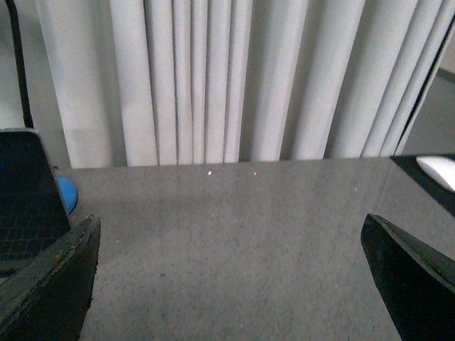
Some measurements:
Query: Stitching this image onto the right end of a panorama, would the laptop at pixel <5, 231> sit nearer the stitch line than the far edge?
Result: Yes.
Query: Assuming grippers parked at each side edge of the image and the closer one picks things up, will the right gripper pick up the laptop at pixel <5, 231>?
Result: No.
